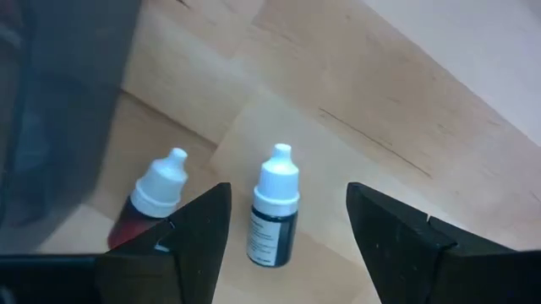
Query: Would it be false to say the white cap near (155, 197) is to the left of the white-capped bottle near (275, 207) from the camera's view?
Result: No
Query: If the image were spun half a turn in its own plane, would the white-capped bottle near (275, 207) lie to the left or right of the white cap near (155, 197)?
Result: Left
